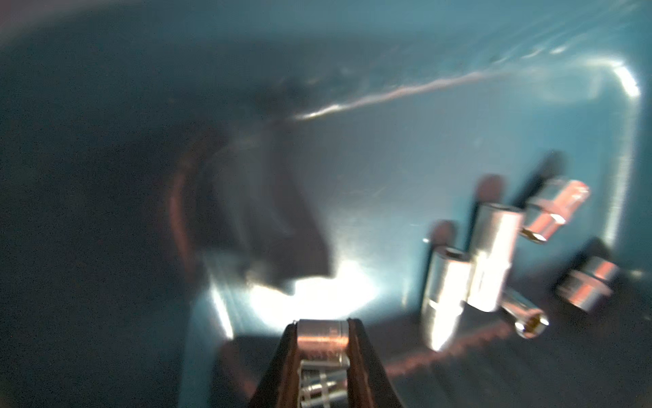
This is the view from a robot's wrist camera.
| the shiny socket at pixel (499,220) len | 4.8 centimetres |
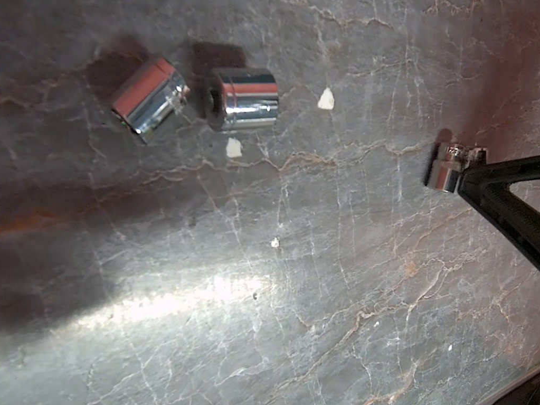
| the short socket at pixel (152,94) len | 2.1 centimetres |
